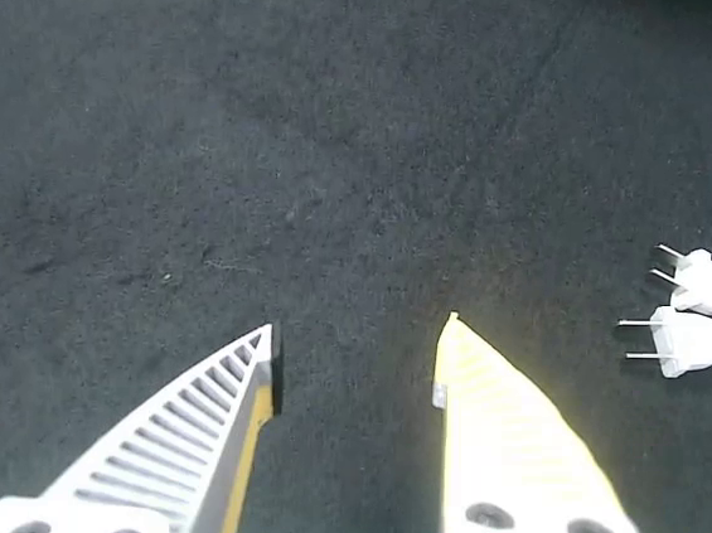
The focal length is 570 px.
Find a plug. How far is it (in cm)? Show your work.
Location: (688, 339)
Opposite edges: (664, 307), (684, 371)
Size in the image = sqrt((684 - 664)^2 + (371 - 307)^2) = 67 px
True size: about 2.3 cm
Distance = focal length * true size / size in the image = 570 * 2.3 / 67 = 19.6 cm
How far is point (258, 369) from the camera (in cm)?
10.8
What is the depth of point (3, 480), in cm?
17.4
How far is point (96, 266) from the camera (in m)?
0.207
